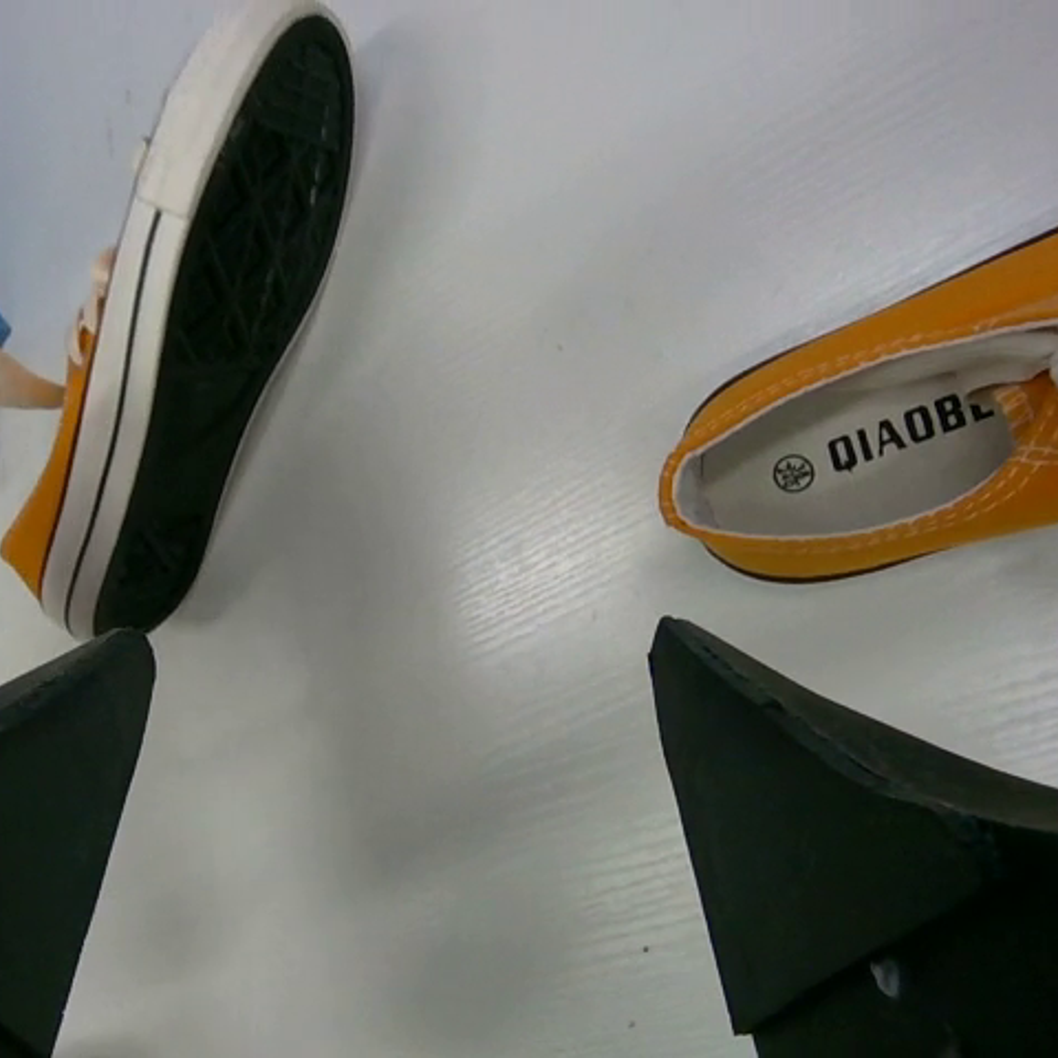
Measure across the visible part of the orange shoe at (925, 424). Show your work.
Real size ≈ 6.0 cm
Edges: (875, 314), (978, 541)
Apparent size = √((978 − 875)² + (541 − 314)²) = 249 px
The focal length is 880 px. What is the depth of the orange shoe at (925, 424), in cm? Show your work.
Depth = focal length × real size ÷ apparent size = 880 × 6.0 ÷ 249 = 21.2 cm
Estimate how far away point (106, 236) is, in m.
0.390
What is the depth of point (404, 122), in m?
0.321
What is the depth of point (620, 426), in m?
0.288
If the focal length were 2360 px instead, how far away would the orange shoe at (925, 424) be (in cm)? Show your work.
Depth = focal length × real size ÷ apparent size = 2360 × 6.0 ÷ 249 = 56.9 cm
